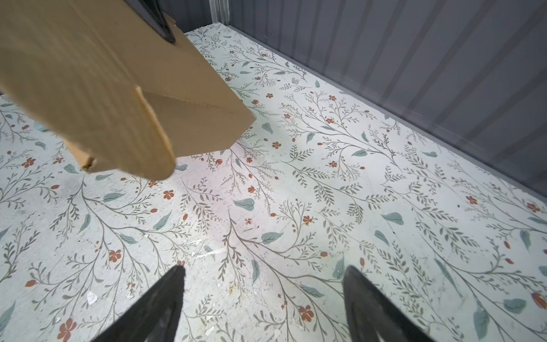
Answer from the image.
How much space is there between your fingertips and the box @ (89, 74) (cm)?
10.8

